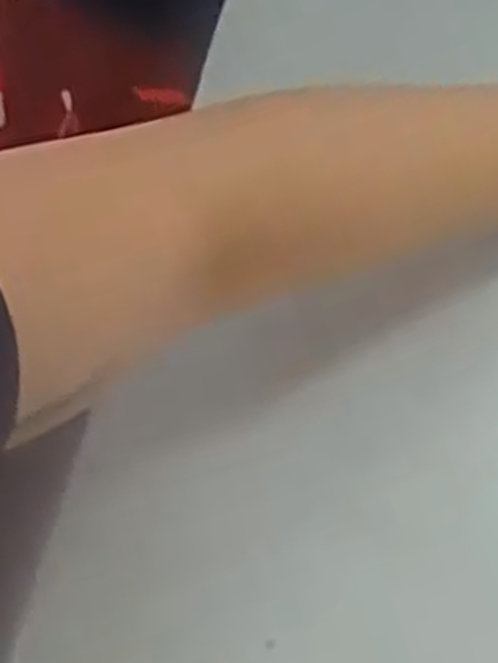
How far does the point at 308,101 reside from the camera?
347mm

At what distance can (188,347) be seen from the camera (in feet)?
1.41

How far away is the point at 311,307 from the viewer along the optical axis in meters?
0.44

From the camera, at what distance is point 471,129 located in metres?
0.36
